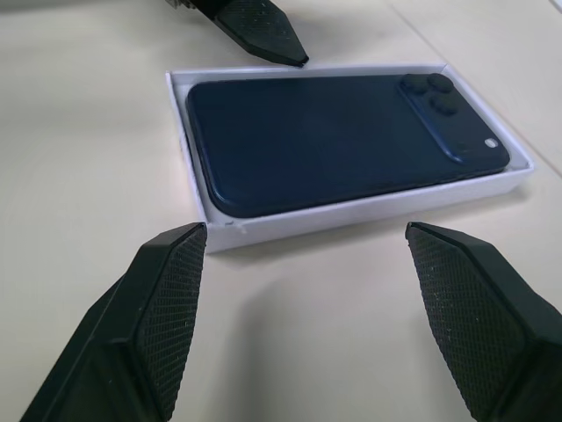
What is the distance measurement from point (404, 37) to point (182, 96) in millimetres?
199

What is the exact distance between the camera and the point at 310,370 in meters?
0.127

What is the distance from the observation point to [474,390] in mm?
69

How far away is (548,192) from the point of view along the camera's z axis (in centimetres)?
20.9

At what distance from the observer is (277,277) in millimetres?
146

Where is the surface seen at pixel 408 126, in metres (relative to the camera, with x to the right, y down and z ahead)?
(0.072, -0.046, 0.187)

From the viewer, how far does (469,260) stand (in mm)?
73

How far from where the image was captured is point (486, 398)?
65mm

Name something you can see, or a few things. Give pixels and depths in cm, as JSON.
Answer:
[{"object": "white box", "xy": [290, 222], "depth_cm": 14.3}]

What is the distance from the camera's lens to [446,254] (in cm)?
8.1

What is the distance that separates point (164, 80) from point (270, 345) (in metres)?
0.159

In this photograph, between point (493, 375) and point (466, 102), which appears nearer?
point (493, 375)

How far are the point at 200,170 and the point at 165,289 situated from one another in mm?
90

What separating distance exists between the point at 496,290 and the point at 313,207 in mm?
85

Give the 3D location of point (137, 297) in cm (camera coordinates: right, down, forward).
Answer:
(-2.5, 1.6, 6.3)

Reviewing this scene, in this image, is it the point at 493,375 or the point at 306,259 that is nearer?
the point at 493,375

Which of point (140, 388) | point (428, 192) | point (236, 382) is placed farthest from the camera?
point (428, 192)

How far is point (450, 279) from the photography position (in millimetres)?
79
